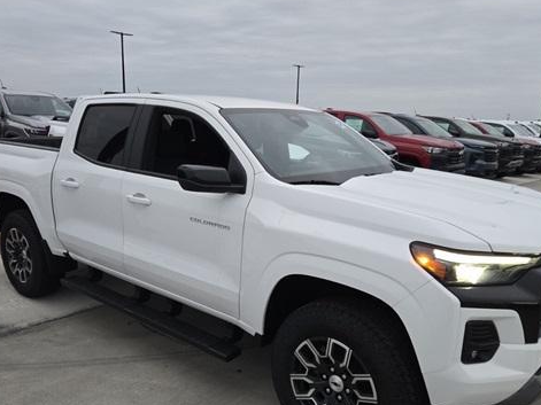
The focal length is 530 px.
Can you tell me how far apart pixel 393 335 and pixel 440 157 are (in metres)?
9.37

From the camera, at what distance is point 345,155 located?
359 centimetres

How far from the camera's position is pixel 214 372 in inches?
140

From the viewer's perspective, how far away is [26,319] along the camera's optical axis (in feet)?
14.2

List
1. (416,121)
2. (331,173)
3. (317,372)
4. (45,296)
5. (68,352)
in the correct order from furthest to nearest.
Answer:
(416,121)
(45,296)
(68,352)
(331,173)
(317,372)

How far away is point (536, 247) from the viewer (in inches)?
89.6

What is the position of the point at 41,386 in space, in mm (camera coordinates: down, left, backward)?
(1158, 1439, -3309)

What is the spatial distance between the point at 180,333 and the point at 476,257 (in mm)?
1820

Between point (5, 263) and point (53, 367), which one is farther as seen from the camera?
point (5, 263)

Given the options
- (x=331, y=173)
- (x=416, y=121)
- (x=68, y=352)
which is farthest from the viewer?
(x=416, y=121)

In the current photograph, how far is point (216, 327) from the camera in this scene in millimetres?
4206

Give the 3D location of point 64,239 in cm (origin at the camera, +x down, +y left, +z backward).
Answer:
(29, 161, -417)

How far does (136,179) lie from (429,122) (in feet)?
38.6

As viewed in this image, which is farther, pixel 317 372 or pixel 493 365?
pixel 317 372

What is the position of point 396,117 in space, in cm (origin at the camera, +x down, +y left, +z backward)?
(-220, -328, -1374)

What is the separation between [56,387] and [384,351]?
2.14 m

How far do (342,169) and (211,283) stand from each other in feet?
3.57

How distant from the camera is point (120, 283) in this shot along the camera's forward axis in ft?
16.5

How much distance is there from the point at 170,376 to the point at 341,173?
1737 millimetres

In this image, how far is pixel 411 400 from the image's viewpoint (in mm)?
2309

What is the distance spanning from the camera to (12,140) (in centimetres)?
501

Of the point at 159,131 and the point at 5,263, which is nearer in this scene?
the point at 159,131

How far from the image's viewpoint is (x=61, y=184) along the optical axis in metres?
4.13
